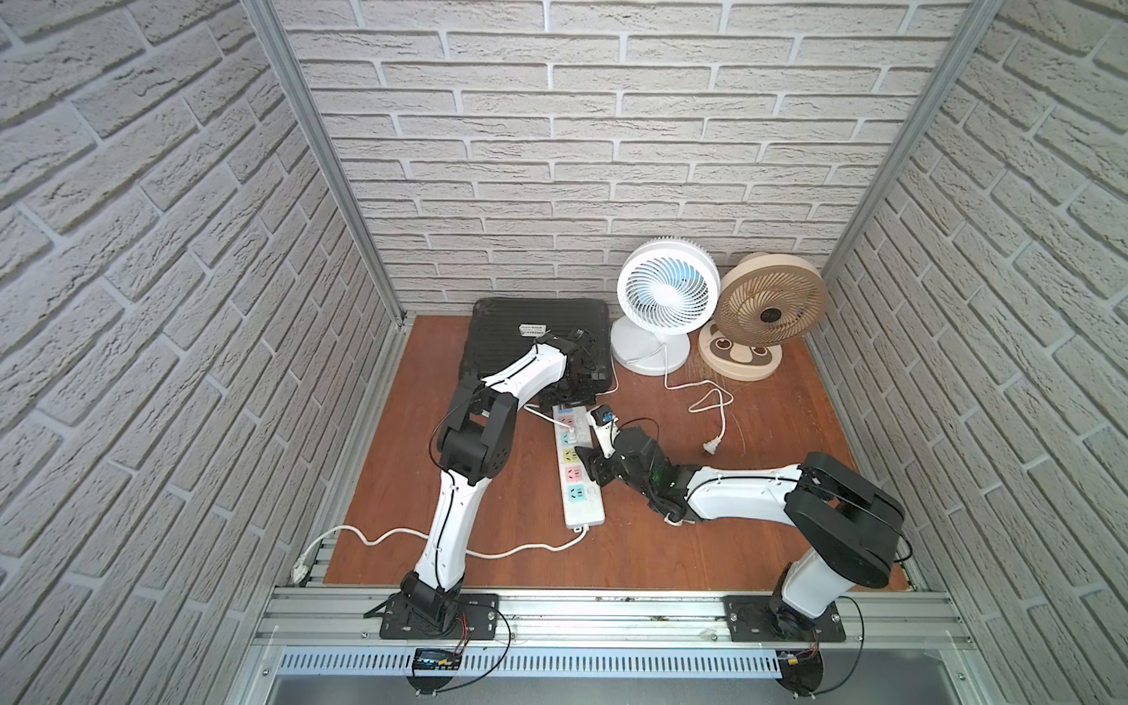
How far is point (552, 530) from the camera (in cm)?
85.5
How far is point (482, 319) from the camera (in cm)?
112.0
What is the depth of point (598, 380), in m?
1.010
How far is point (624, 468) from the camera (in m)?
0.704
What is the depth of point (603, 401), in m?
1.047
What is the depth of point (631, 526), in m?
0.862
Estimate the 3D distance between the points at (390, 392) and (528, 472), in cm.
42.2
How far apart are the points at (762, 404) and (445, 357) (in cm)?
82.6
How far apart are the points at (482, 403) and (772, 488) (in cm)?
40.9
